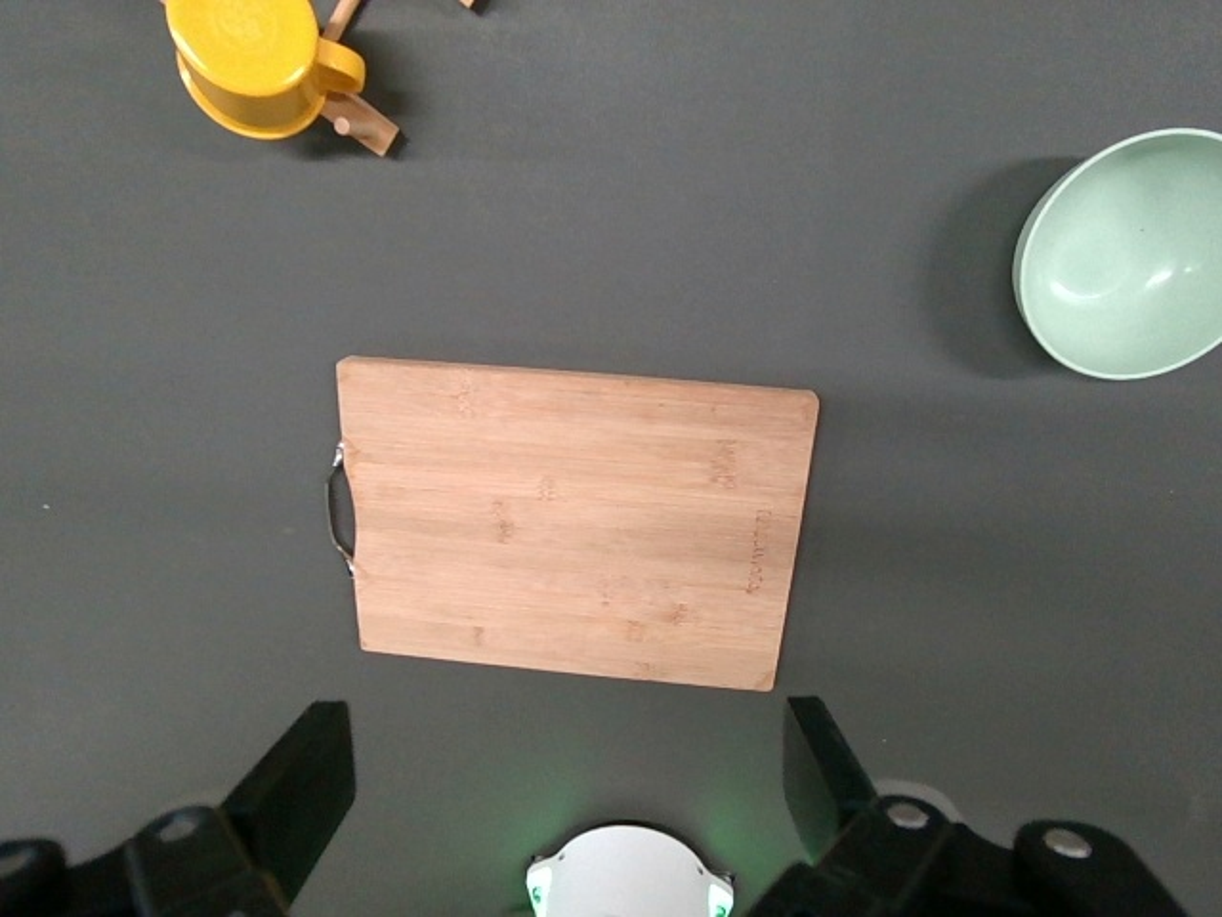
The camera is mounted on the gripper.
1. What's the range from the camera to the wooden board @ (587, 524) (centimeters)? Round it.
approximately 54 cm
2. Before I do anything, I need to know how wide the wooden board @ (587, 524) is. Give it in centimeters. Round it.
approximately 33 cm
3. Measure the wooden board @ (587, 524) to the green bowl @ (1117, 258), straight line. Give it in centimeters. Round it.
approximately 38 cm
